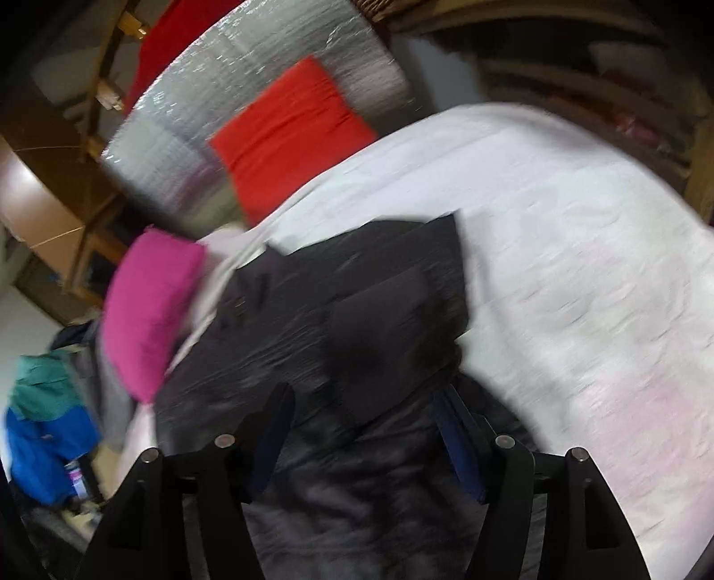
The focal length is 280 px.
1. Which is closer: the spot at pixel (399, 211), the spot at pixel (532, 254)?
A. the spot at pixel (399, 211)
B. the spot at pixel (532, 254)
B
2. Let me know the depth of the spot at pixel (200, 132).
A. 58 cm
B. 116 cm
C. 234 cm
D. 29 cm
A
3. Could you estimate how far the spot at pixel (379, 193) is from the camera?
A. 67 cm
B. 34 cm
B
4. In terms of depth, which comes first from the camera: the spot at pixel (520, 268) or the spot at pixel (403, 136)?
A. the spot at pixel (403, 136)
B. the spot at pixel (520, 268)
B
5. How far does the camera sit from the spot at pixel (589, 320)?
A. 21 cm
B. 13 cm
B
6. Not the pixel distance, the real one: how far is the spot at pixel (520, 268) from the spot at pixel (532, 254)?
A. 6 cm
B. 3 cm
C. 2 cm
C
